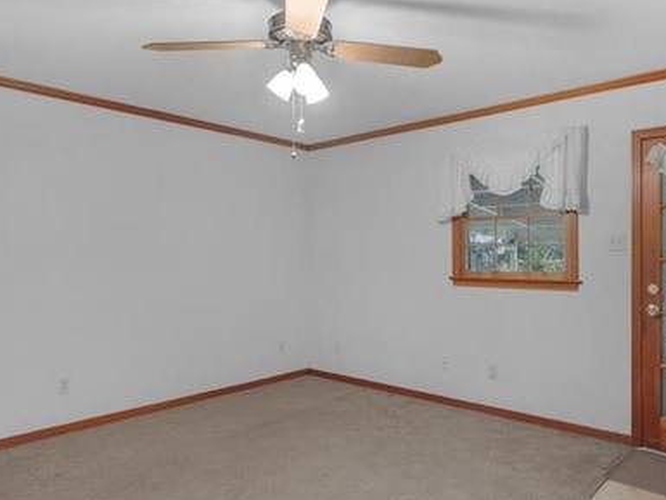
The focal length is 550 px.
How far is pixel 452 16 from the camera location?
2.50 meters

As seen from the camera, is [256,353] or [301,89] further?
[256,353]

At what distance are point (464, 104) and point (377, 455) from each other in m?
2.51

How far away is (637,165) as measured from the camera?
3303 mm

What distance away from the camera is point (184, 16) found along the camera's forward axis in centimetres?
258

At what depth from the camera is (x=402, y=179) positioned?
469cm

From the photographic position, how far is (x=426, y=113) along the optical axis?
4228 millimetres

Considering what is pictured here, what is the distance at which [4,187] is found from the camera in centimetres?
365

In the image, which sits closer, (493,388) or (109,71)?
(109,71)

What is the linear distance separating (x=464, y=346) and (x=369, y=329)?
102cm

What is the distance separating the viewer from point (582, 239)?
141 inches

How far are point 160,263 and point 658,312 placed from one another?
356 cm

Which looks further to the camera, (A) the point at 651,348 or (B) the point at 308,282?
(B) the point at 308,282

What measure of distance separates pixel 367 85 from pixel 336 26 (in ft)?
3.15

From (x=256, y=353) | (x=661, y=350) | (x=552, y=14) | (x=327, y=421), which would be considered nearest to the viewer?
(x=552, y=14)

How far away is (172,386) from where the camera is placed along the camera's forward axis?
4459 mm

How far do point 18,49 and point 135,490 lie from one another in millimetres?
2429

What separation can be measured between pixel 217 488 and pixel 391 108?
2.81m

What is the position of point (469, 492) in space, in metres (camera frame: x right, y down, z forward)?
(0.71, 1.25, 2.76)

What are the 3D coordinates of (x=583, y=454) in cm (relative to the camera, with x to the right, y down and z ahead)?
(153, 124, 321)

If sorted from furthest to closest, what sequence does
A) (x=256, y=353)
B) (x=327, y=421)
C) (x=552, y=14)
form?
(x=256, y=353) > (x=327, y=421) > (x=552, y=14)

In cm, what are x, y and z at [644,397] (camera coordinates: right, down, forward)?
(195, 92, 326)

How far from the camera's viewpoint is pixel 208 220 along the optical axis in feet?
15.5
